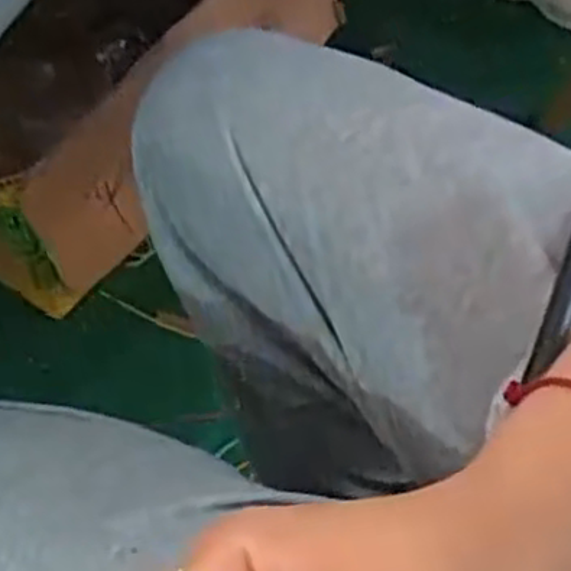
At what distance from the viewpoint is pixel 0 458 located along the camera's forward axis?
0.394m

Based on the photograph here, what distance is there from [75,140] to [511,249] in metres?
0.607

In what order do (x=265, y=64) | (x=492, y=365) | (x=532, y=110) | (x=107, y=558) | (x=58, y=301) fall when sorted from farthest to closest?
(x=532, y=110) > (x=58, y=301) > (x=265, y=64) > (x=492, y=365) > (x=107, y=558)

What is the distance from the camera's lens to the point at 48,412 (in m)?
0.438

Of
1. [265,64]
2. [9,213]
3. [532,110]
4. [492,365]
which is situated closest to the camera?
[492,365]

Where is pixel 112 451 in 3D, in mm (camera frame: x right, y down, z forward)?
(-77, 74, 415)

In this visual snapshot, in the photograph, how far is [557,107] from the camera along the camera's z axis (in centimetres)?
125.2

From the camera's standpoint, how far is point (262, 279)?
50.5 cm

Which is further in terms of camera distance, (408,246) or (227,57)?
(227,57)

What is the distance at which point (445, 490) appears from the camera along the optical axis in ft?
0.806

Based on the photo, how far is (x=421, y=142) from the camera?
464 mm

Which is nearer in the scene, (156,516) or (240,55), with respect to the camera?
(156,516)

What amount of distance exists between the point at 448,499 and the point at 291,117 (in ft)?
0.914

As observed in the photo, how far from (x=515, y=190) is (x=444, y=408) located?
0.106 m

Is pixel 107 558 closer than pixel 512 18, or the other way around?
pixel 107 558

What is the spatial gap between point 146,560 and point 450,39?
3.472ft

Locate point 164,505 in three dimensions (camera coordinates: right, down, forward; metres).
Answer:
(-0.048, 0.088, 0.373)

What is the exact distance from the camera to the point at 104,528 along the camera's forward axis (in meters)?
0.363

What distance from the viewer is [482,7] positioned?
1.274 meters

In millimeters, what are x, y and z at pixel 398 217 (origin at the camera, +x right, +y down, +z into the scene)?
(53, -32, 452)

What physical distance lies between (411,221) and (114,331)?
2.241 feet

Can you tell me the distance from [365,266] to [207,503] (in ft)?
0.470

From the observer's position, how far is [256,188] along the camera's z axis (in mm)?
489
